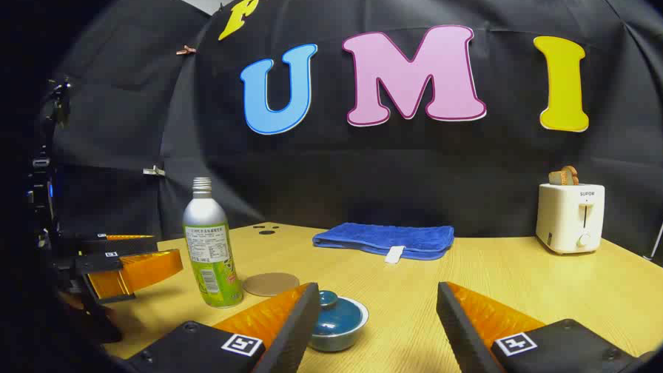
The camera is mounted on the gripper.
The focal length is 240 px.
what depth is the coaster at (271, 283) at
Roughly 36.5 cm from the viewpoint.
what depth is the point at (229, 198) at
Roughly 98.5 cm from the viewpoint.
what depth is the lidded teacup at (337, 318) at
Roughly 18.5 cm from the viewpoint.
